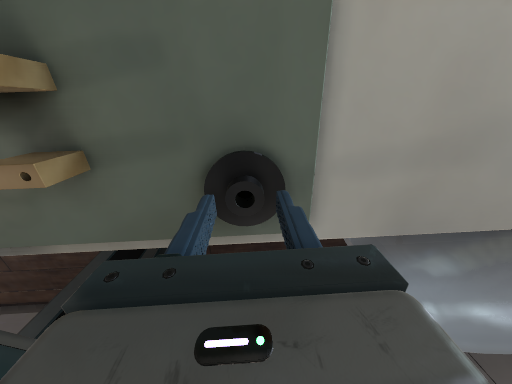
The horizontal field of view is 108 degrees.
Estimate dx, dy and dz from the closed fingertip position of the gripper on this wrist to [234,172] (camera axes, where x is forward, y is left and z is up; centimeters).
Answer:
(1.1, 1.1, 2.8)

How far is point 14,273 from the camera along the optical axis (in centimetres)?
120.0

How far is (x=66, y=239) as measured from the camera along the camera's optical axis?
8.11 inches

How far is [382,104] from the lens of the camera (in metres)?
0.169

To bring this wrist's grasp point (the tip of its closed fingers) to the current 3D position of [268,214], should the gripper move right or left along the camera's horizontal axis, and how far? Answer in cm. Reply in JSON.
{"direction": "right", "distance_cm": 2.2}

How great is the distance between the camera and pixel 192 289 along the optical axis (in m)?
0.061

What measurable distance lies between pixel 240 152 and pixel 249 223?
0.250 feet

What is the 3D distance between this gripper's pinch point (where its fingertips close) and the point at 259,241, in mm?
85

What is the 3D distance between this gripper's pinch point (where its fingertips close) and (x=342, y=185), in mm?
111

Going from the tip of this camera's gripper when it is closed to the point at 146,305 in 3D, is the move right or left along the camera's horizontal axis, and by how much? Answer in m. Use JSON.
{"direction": "left", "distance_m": 0.026}

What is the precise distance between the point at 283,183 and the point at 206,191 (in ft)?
0.247

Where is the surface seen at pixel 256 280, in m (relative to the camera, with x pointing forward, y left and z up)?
(0.063, 0.000, -0.030)

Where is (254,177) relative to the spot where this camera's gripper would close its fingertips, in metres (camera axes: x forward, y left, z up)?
(0.014, -0.007, 0.023)

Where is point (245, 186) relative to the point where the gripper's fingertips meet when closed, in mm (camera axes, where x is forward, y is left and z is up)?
(1, 0, 14)

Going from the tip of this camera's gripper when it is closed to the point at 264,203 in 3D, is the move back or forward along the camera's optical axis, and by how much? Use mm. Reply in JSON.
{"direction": "forward", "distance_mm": 26}

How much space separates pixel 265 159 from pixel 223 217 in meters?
0.075

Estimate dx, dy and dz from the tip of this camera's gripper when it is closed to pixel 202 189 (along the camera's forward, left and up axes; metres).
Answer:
(0.024, 0.045, 0.012)

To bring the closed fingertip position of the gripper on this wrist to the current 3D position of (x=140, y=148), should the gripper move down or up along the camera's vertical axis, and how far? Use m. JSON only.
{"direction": "up", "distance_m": 0.049}

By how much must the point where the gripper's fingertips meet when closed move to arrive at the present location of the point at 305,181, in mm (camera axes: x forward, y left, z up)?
(25, -59, 20)

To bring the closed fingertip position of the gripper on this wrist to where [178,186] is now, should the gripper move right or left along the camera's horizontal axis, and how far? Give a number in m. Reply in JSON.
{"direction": "left", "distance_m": 0.068}
